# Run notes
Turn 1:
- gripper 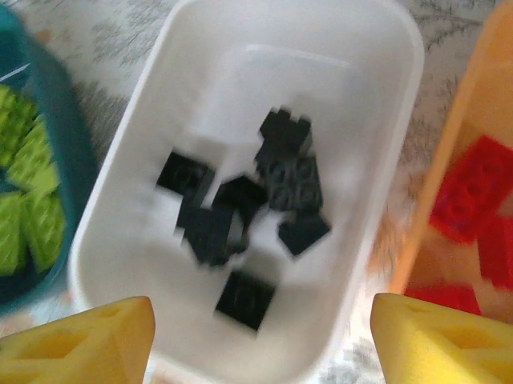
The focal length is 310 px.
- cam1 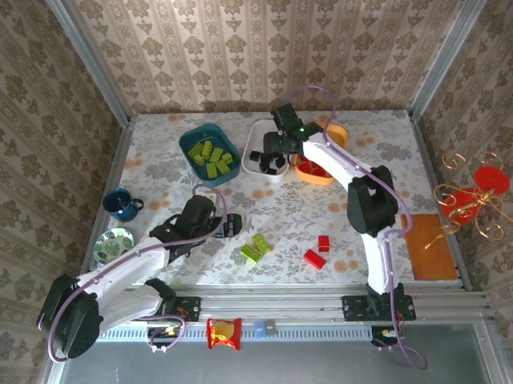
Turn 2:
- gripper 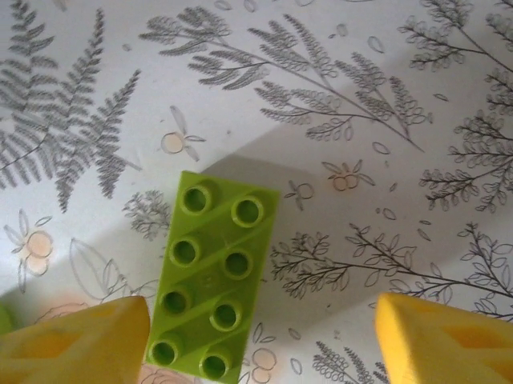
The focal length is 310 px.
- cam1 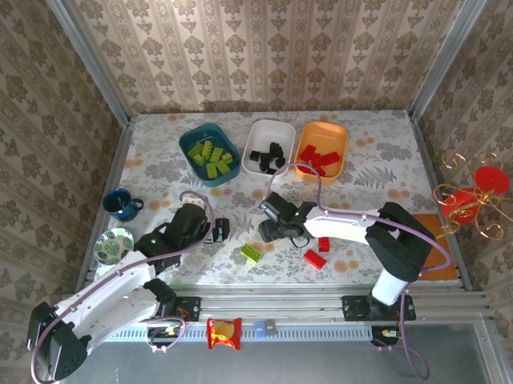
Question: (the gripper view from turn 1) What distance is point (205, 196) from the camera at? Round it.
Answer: 24 centimetres

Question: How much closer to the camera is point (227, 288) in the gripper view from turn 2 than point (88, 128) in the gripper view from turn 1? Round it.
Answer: 18 centimetres

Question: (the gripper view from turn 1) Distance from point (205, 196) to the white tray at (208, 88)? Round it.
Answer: 9 centimetres

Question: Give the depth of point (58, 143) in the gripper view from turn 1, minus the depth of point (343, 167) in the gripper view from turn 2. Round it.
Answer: 9 centimetres

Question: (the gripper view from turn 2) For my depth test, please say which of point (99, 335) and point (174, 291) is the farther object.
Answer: point (174, 291)

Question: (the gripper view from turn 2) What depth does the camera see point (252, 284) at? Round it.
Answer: 10 centimetres

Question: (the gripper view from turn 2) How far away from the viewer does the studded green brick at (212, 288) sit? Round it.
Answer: 10 centimetres

